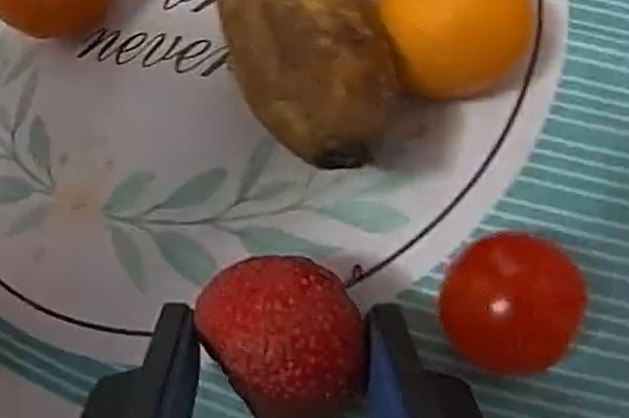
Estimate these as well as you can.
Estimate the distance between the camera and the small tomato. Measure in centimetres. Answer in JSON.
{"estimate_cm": 10.4}
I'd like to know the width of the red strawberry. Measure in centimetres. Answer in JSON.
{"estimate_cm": 2.6}
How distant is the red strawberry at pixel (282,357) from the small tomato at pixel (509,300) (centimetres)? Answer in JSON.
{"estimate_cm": 4.0}
